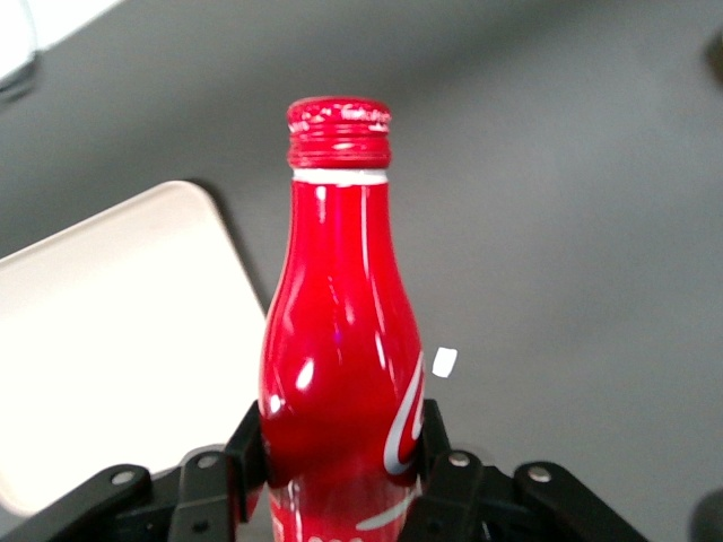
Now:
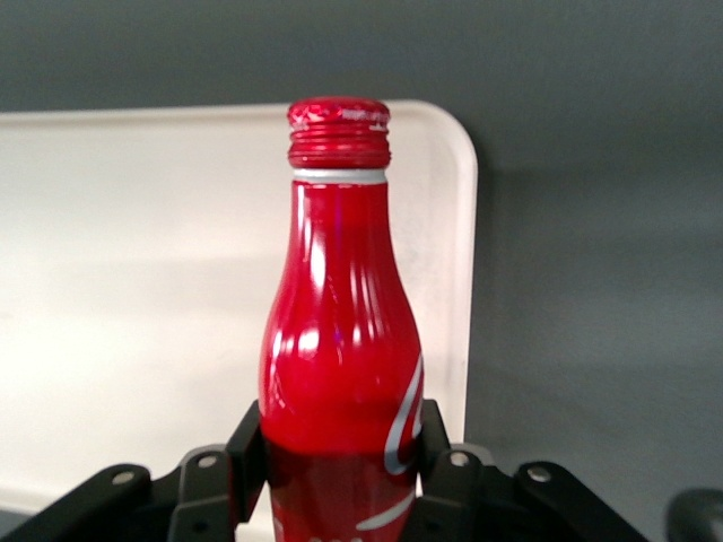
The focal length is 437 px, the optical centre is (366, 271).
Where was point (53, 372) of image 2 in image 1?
[53, 406]
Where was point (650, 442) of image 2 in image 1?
hidden
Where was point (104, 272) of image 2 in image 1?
[57, 336]
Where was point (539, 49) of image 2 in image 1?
[220, 132]
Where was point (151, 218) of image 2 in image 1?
[70, 295]
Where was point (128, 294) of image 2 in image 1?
[75, 342]
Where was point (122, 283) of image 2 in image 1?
[70, 338]
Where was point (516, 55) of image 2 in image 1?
[212, 139]
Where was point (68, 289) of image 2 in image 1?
[41, 354]
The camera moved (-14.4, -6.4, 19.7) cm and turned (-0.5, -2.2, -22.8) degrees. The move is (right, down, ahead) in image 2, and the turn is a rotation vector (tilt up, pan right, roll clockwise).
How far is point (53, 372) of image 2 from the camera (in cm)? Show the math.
Match in image 1: (53, 406)
Lens distortion: small
Without the rotation = (53, 406) rotated by (0.5, 2.2, 22.8) degrees = (52, 274)
Parallax in y = 274 - 372 = -98 px
Pixels from centre = 274 - 271 = 3 px
Depth = (focal length × move down - pixels from centre × move ahead) / parallax = (437 × (-6.4) - 3 × 19.7) / (-98) = (-2796.8 - 59.1) / (-98) = -2855.9 / (-98) = 29.1 cm
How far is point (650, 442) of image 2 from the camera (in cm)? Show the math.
Match in image 1: hidden, so can't triangulate
Estimated depth ≈ 22.6 cm
